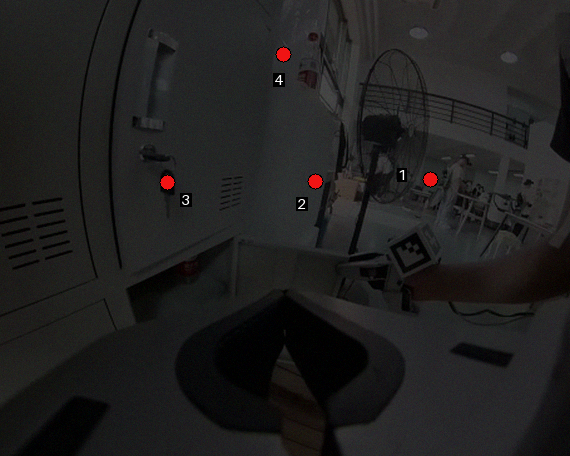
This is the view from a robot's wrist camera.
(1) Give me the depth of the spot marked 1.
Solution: 4275 millimeters
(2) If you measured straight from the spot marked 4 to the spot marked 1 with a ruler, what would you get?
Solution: 5591 millimeters
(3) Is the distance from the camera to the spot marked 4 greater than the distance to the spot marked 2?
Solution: no
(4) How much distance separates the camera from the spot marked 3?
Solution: 173 millimeters
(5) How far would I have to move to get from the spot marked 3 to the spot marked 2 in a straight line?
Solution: 585 millimeters
